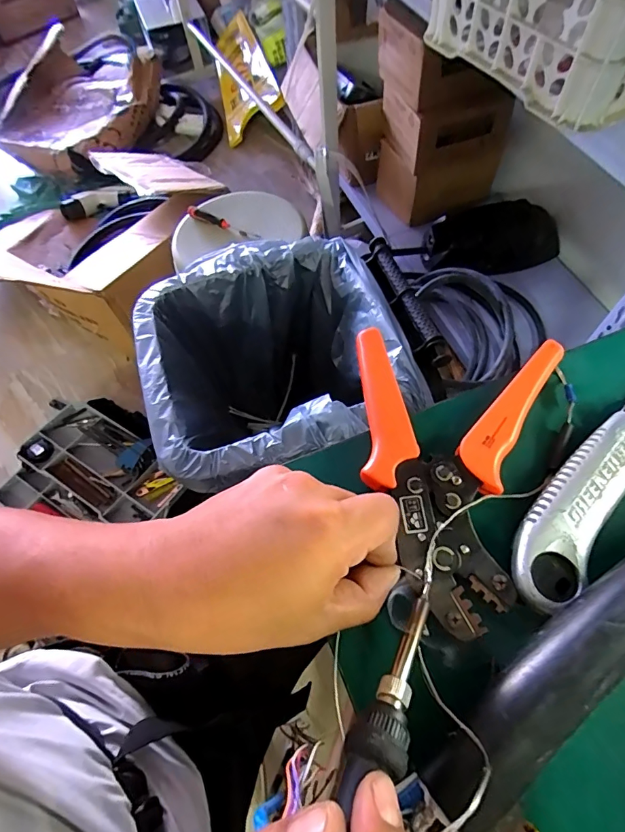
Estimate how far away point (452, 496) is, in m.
0.24
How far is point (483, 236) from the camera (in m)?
1.15
